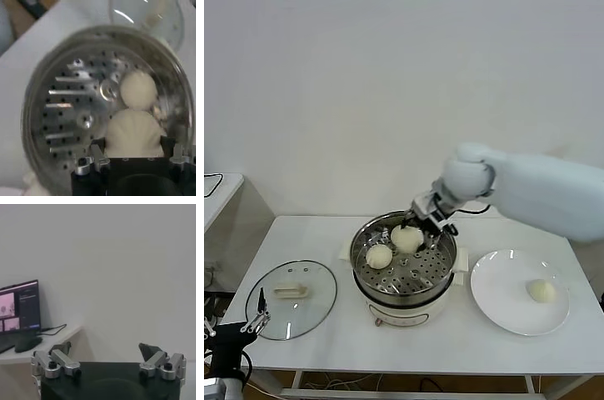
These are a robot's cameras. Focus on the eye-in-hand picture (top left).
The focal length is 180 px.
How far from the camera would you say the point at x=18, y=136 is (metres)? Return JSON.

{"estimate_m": 0.445}

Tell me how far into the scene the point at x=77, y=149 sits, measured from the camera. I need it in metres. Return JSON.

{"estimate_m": 0.321}

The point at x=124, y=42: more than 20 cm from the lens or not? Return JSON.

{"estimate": true}

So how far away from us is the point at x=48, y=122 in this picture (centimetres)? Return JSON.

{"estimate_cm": 30.8}

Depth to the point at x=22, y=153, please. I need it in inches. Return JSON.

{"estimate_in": 17.5}

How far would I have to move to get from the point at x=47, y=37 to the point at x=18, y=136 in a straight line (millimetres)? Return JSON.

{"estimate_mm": 255}

